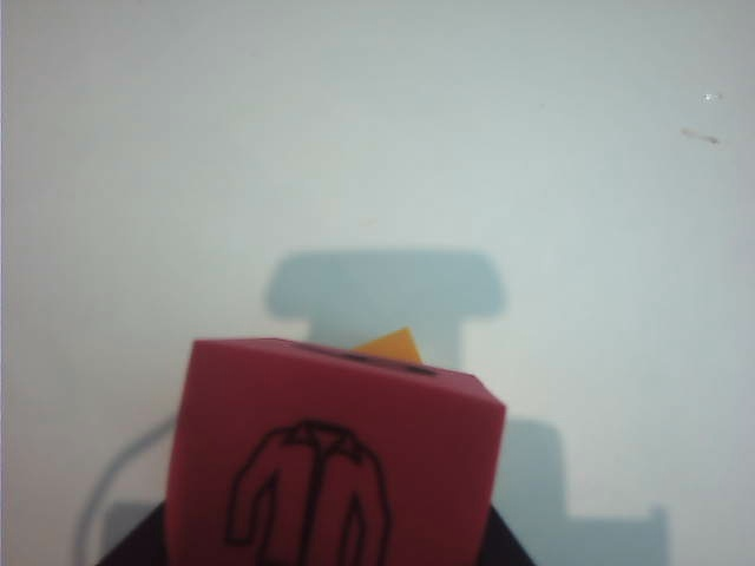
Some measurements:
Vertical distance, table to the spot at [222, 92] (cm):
0
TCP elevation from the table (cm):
9
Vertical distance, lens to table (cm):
19
